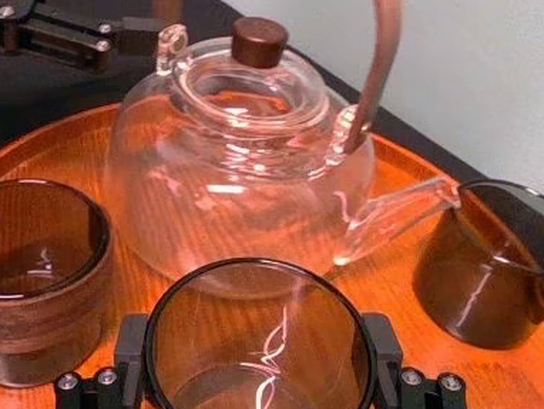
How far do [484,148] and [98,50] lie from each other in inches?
12.02

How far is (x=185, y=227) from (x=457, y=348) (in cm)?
15.0

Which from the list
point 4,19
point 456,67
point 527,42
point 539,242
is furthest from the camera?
point 456,67

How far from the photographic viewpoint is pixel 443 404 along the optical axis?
15.4 centimetres

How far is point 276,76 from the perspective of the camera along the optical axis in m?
0.27

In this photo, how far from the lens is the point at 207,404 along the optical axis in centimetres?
19.3

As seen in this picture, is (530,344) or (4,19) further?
(530,344)

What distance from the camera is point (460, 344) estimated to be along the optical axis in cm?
29.4

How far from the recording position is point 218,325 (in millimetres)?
195

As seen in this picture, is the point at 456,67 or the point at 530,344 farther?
the point at 456,67

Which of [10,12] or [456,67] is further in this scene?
[456,67]

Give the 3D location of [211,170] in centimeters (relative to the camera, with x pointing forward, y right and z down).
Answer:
(25.2, -2.8, -1.6)

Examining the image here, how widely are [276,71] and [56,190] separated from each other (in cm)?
11.8

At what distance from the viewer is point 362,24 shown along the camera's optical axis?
19.05 inches

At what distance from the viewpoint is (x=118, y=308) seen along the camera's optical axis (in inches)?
10.61

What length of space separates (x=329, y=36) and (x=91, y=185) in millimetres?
286

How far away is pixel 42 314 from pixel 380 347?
0.12m

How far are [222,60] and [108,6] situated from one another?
333 mm

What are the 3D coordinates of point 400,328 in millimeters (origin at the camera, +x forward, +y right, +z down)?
(296, 65, 63)

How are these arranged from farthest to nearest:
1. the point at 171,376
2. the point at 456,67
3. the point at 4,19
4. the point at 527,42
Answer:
the point at 456,67, the point at 527,42, the point at 4,19, the point at 171,376

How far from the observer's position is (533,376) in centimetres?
28.6

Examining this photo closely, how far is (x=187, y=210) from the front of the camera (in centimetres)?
25.6

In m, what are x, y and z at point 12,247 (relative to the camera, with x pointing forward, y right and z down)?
(0.253, -0.120, 0.020)
